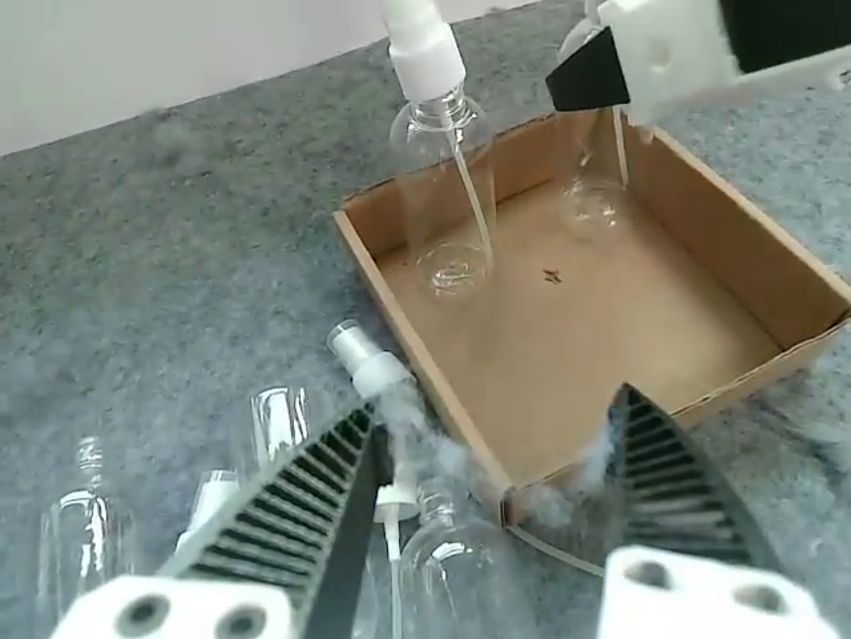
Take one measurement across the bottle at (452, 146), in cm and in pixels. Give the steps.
Physical size ≈ 3.9 cm
Endpoints: (393, 150), (492, 145)
Size in the image = sqrt((492 - 393)^2 + (150 - 145)^2) = 99 px
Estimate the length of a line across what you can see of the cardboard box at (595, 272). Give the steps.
Physical size ≈ 15.6 cm
Endpoints: (415, 370), (739, 194)
Size in the image = sqrt((739 - 415)^2 + (370 - 194)^2) = 369 px
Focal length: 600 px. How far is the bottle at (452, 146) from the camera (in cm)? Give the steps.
Depth = focal length * physical size / size in the image = 600 * 3.9 / 99 = 23.6 cm
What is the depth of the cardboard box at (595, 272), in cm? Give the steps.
Depth = focal length * physical size / size in the image = 600 * 15.6 / 369 = 25.4 cm
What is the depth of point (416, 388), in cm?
25.3
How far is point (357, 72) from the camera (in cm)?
40.4
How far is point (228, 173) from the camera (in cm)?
35.8
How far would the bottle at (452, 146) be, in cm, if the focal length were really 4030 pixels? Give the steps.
Depth = focal length * physical size / size in the image = 4030 * 3.9 / 99 = 158.8 cm
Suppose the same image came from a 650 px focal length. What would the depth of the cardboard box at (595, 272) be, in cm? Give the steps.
Depth = focal length * physical size / size in the image = 650 * 15.6 / 369 = 27.5 cm
